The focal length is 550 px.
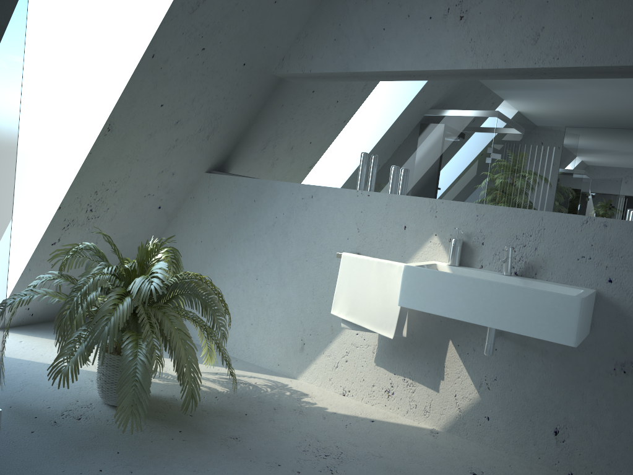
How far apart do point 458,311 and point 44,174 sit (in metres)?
2.58

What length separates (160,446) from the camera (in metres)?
2.41

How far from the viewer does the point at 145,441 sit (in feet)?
7.98

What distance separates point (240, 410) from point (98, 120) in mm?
1769

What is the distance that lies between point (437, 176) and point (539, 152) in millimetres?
552

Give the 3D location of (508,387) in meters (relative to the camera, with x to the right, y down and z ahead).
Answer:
(0.96, 0.75, 2.75)

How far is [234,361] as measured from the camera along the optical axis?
3.67 meters

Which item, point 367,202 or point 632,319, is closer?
point 632,319

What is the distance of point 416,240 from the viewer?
9.91 ft

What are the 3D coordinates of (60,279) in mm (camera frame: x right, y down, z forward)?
(-1296, 213, 2784)

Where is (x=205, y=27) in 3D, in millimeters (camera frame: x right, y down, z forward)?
(-600, -1136, 2972)

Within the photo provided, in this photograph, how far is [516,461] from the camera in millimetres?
2686

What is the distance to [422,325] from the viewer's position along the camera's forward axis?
118 inches

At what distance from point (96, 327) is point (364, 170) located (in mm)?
1698

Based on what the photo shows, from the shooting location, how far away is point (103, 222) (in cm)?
363

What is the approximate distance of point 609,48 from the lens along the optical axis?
250cm

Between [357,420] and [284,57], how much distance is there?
2.25m

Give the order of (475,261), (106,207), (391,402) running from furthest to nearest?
1. (106,207)
2. (391,402)
3. (475,261)

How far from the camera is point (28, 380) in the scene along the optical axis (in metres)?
2.95

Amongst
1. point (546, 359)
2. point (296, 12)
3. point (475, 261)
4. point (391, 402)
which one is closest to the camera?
point (546, 359)

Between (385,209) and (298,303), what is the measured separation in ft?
2.74

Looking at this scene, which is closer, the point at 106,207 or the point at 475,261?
the point at 475,261

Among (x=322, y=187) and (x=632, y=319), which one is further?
(x=322, y=187)
